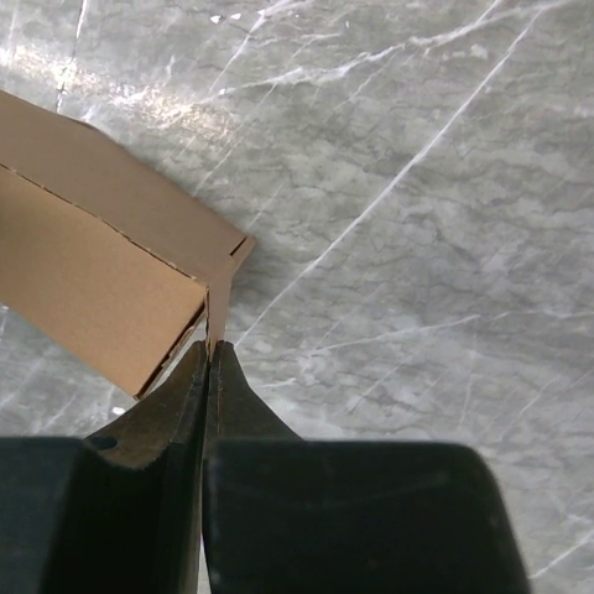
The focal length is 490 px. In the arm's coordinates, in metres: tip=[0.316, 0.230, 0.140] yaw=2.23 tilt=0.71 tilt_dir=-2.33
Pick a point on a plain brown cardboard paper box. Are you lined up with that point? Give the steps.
Plain brown cardboard paper box: pixel (38, 209)
Going straight down, the gripper lands at: (251, 287)
Offset right in the image ~ -0.065 m
Offset up in the image ~ 0.044 m
Image right, in the arm's axes = (cos(yaw), sin(yaw)) = (cos(2.23), sin(2.23)) = (-0.612, 0.790)
Image up, in the arm's axes = (-sin(yaw), cos(yaw)) = (-0.790, -0.612)
Move = offset right * image right + offset up * image up = -0.065 * (-0.612, 0.790) + 0.044 * (-0.790, -0.612) = (0.005, -0.078) m
New position = tip + move = (0.316, 0.230) + (0.005, -0.078) = (0.321, 0.152) m
Distance to move = sqrt(0.005**2 + (-0.078)**2) = 0.078 m
Lined up (within 0.02 m)? 0.078 >= 0.02, so no
